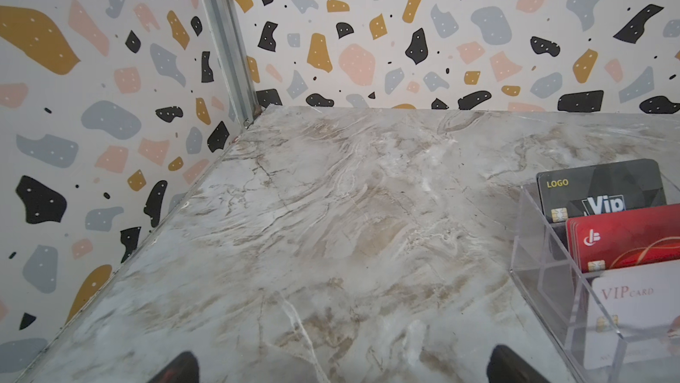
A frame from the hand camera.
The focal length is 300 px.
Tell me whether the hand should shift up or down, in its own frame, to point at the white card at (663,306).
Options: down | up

down

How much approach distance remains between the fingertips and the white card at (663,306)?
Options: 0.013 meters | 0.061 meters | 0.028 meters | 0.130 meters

0.061 meters

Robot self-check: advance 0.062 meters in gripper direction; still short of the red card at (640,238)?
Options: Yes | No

Yes

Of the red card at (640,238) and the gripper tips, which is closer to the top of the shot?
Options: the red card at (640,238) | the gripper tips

the red card at (640,238)

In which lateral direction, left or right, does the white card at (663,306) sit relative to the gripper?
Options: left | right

right

